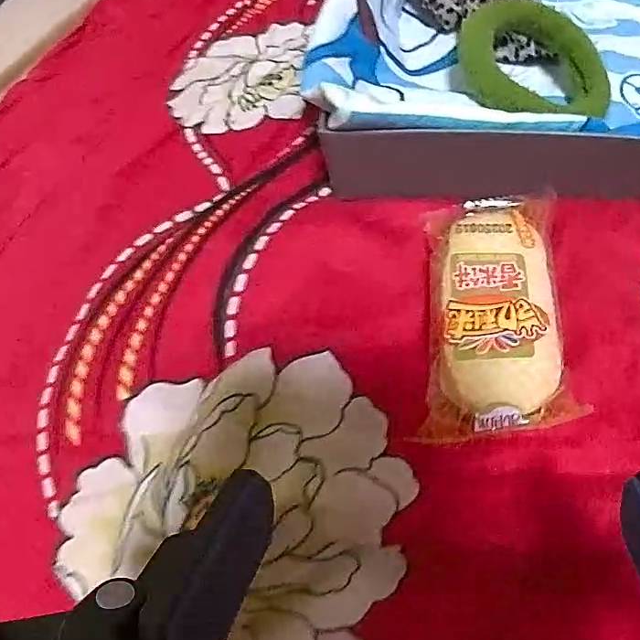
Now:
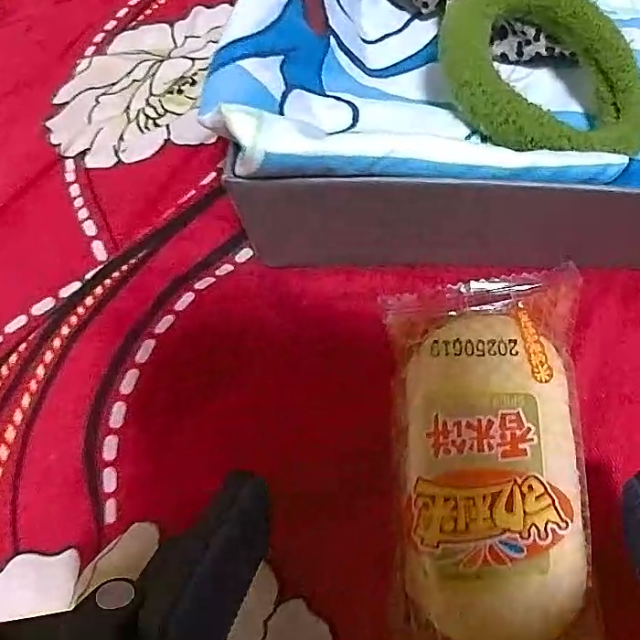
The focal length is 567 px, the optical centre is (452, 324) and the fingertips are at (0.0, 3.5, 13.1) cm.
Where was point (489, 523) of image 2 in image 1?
[494, 325]
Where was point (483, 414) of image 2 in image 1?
[490, 264]
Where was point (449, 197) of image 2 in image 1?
[466, 142]
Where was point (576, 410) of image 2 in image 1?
[551, 266]
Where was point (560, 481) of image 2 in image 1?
[540, 303]
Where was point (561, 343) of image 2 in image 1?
[542, 230]
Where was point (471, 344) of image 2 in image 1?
[482, 226]
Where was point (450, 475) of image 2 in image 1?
[469, 297]
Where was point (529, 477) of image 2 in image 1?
[520, 300]
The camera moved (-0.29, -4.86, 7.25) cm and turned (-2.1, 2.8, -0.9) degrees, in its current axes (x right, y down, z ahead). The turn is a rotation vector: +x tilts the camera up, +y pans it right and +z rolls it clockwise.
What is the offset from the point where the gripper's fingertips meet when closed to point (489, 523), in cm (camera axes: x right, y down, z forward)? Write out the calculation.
Same point in image 1: (494, 325)
Lens distortion: small
With the camera's turn undone = (494, 325) rotated by (2.1, -2.8, 0.9) degrees = (466, 305)
Disparity in y = 305 - 523 = -218 px
Pixels from centre = 305 - 324 = -19 px
Depth = (focal length · move down - pixels from centre · move ahead) / disparity = (567 · (-4.86) - (-19) · 7.25) / (-218) = (-2755.62 - (-137.75)) / (-218) = -2617.87 / (-218) = 12.0 cm
Right of the camera ≈ 0.8 cm
Down from the camera ≈ 4.4 cm
Offset = (right, down, depth) - fingertips = (0.8, 4.4, 12.0) - (0.0, 3.5, 13.1) = (0.8, 0.9, -1.1) cm
Would closing now pinch that exact spot? yes
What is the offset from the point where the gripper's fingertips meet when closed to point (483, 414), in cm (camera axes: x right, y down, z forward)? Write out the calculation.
Same point in image 1: (490, 264)
Lens distortion: small
With the camera's turn undone = (490, 264) rotated by (2.1, -2.8, 0.9) degrees = (463, 243)
Disparity in y = 243 - 414 = -171 px
Pixels from centre = 243 - 324 = -81 px
Depth = (focal length · move down - pixels from centre · move ahead) / disparity = (567 · (-4.86) - (-81) · 7.25) / (-171) = (-2755.62 - (-587.25)) / (-171) = -2168.37 / (-171) = 12.7 cm
Right of the camera = (x - centre x) · depth / focal length = (483 - 452) · 12.7 / 567 = 0.7 cm
Down from the camera = (y - centre y) · depth / focal length = (414 - 324) · 12.7 / 567 = 2.0 cm
Offset = (right, down, depth) - fingertips = (0.7, 2.0, 12.7) - (0.0, 3.5, 13.1) = (0.7, -1.5, -0.4) cm
Would closing now pinch that exact spot? maybe
